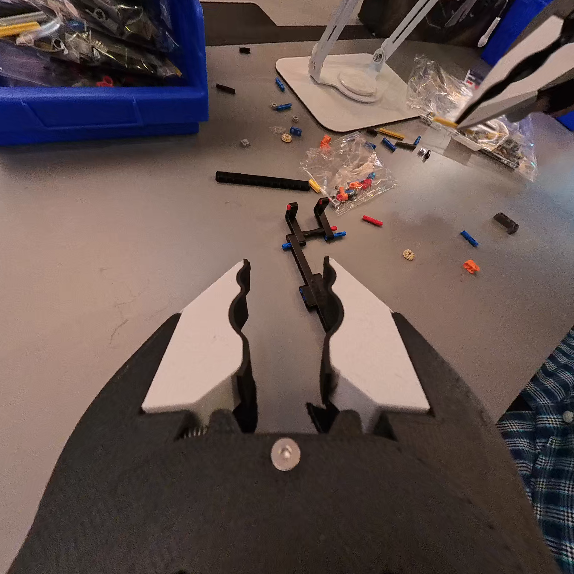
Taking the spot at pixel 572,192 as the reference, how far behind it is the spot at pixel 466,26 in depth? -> About 4.7 in further away.
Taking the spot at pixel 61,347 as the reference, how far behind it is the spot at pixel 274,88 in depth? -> About 6.9 in further away.
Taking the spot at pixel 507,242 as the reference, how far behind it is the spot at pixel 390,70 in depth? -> About 4.5 in further away.
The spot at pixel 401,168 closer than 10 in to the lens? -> No.
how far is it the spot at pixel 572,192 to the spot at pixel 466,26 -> Roughly 17.1 in in a straight line.
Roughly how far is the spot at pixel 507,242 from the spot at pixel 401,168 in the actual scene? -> About 6.7 in.
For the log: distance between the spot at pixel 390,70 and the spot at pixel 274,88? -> 9.5 in or so.
